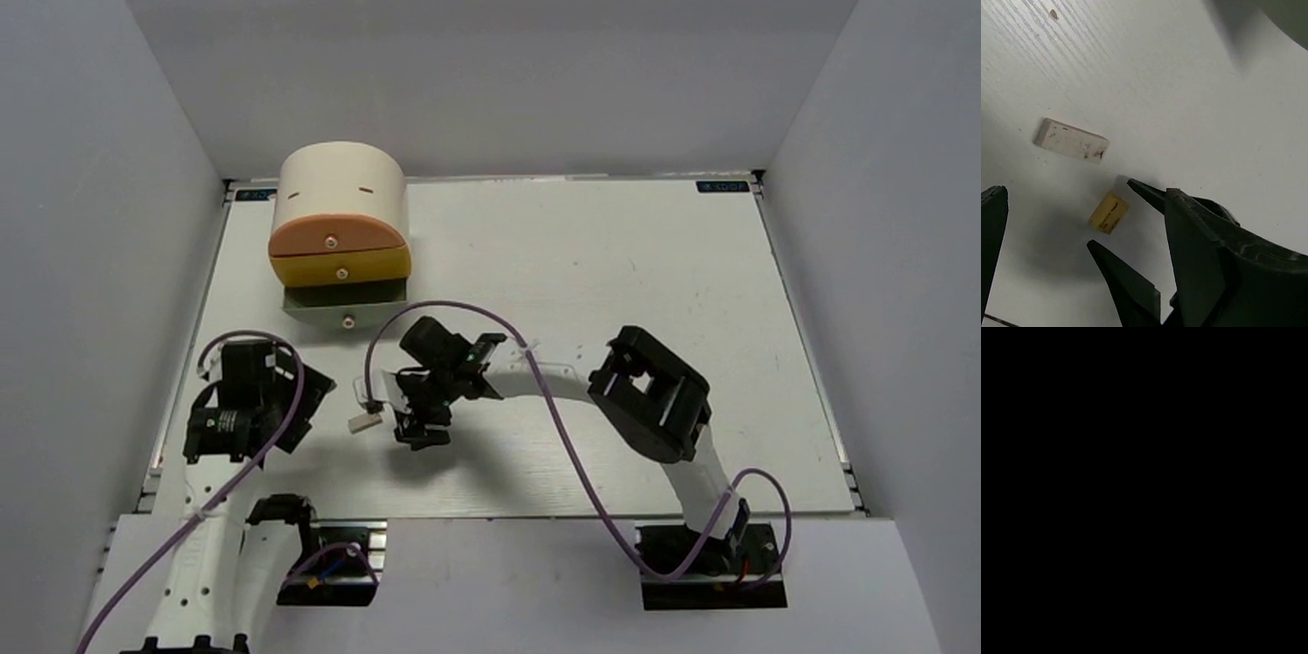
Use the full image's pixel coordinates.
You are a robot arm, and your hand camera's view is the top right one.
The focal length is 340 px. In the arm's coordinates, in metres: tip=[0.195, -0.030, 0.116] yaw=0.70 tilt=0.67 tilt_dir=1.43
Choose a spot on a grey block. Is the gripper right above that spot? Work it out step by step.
Grey block: pixel (1073, 138)
Going straight down, the gripper lands at: (1009, 119)
Offset right in the image ≈ 0.041 m
Offset up in the image ≈ -0.019 m
Image right, in the arm's axes = (cos(yaw), sin(yaw)) = (cos(0.70), sin(0.70)) = (0.765, 0.644)
Image up, in the arm's axes = (-sin(yaw), cos(yaw)) = (-0.644, 0.765)
Move = offset right × image right + offset up × image up = 0.041 × (0.765, 0.644) + (-0.019) × (-0.644, 0.765) = (0.044, 0.012) m
New position = tip + move = (0.195, -0.030) + (0.044, 0.012) = (0.239, -0.018) m
Distance to move = √(0.044² + 0.012²) = 0.046 m
Lined up (within 0.02 m)? 0.046 ≥ 0.02, so no
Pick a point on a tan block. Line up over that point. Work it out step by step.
Tan block: pixel (1109, 212)
Going straight down, the gripper lands at: (1009, 119)
Offset right in the image ≈ 0.075 m
Offset up in the image ≈ -0.096 m
Image right, in the arm's axes = (cos(yaw), sin(yaw)) = (cos(0.70), sin(0.70)) = (0.765, 0.644)
Image up, in the arm's axes = (-sin(yaw), cos(yaw)) = (-0.644, 0.765)
Move = offset right × image right + offset up × image up = 0.075 × (0.765, 0.644) + (-0.096) × (-0.644, 0.765) = (0.119, -0.025) m
New position = tip + move = (0.195, -0.030) + (0.119, -0.025) = (0.314, -0.055) m
Distance to move = √(0.119² + (-0.025)²) = 0.122 m
Lined up before moving (within 0.02 m)? 0.122 ≥ 0.02, so no
